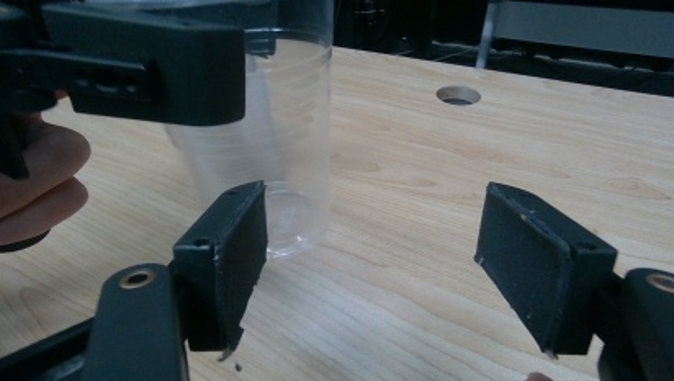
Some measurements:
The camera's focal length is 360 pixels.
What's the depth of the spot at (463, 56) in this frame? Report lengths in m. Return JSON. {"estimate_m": 1.923}
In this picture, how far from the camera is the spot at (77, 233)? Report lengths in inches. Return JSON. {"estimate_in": 10.7}
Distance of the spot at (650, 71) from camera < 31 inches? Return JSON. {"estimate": false}
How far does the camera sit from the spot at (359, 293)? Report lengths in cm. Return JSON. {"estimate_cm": 22.1}
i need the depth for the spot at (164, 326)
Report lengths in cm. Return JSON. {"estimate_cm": 5.7}
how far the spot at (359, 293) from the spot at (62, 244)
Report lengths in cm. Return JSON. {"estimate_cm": 22.4}
